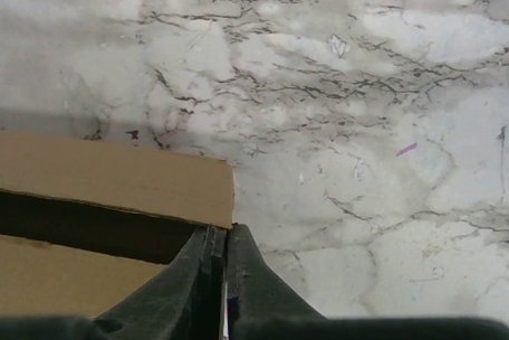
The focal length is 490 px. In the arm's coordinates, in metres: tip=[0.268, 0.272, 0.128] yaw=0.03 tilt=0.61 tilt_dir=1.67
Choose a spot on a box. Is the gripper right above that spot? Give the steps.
Box: pixel (82, 222)
Where the gripper would land: (245, 152)
Offset right in the image ≈ -0.064 m
Offset up in the image ≈ -0.015 m
Image right, in the arm's axes = (cos(yaw), sin(yaw)) = (cos(0.03), sin(0.03)) = (1.000, 0.030)
Image up, in the arm's axes = (-sin(yaw), cos(yaw)) = (-0.030, 1.000)
Move = offset right · image right + offset up · image up = -0.064 · (1.000, 0.030) + (-0.015) · (-0.030, 1.000) = (-0.064, -0.017) m
New position = tip + move = (0.268, 0.272) + (-0.064, -0.017) = (0.204, 0.255) m
Distance to move = √((-0.064)² + (-0.017)²) = 0.066 m
Lined up (within 0.02 m)? 0.066 ≥ 0.02, so no
